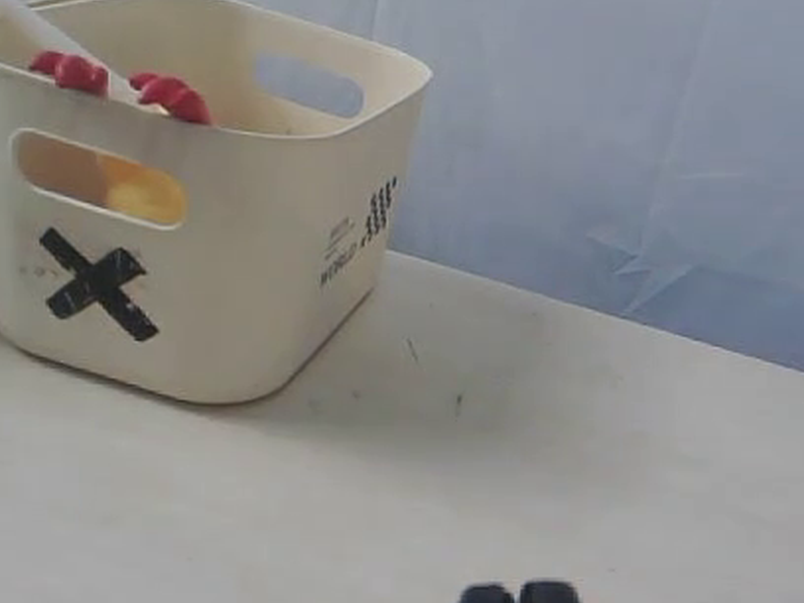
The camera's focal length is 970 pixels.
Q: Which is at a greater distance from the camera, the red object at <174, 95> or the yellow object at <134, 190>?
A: The yellow object, I'd say.
